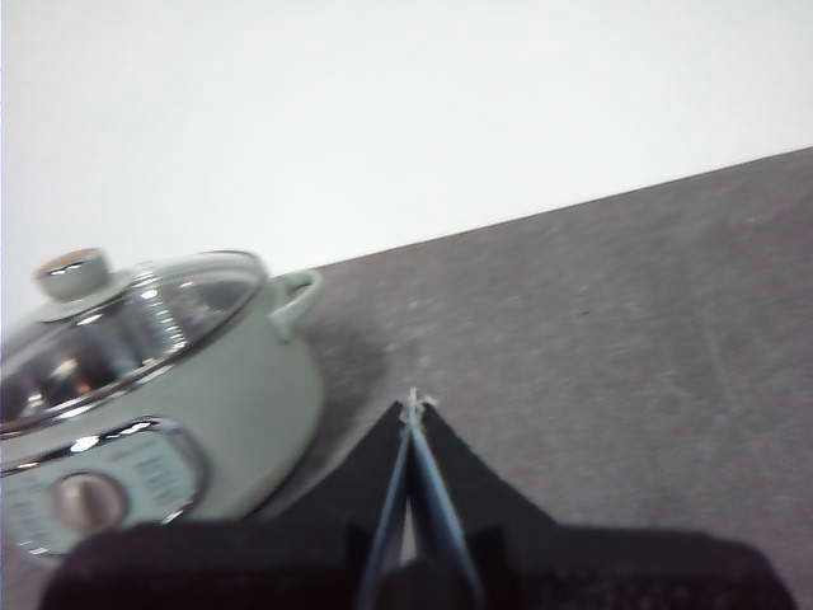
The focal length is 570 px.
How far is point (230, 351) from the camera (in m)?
0.364
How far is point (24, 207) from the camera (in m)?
0.823
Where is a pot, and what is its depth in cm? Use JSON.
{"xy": [161, 386], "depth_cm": 33.3}
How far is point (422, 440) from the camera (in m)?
0.107
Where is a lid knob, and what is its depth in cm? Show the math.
Position in the image: (78, 273)
Edge pixels: (64, 254), (83, 296)
Size in the image = √((83 - 64)² + (296 - 254)²) = 46 px
Physical size ≈ 3.8 cm
Depth = focal length · physical size / size in the image = 570 · 3.8 / 46 = 47.1 cm
